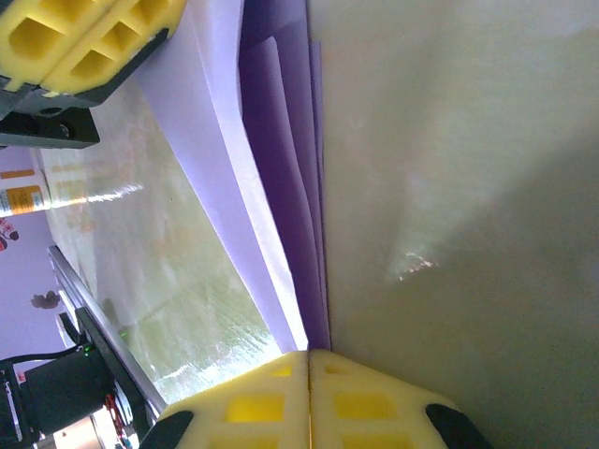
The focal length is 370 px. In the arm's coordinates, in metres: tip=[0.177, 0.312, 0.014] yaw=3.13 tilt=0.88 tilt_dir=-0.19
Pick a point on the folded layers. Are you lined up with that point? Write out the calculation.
Folded layers: pixel (281, 178)
Where the gripper would land if lowered vertically: (321, 360)
Error right in the image ≈ -0.010 m
Error up in the image ≈ 0.048 m
Image right, in the arm's axes = (cos(yaw), sin(yaw)) = (cos(3.13), sin(3.13)) = (-1.000, 0.012)
Image up, in the arm's axes = (-sin(yaw), cos(yaw)) = (-0.012, -1.000)
Move = error right × image right + error up × image up = -0.010 × (-1.000, 0.012) + 0.048 × (-0.012, -1.000) = (0.009, -0.048) m
Goal = tip + move = (0.177, 0.312) + (0.009, -0.048) = (0.186, 0.264) m
Length of the move = √(0.009² + (-0.048)²) = 0.049 m
Lined up (within 0.02 m)? 0.049 ≥ 0.02, so no
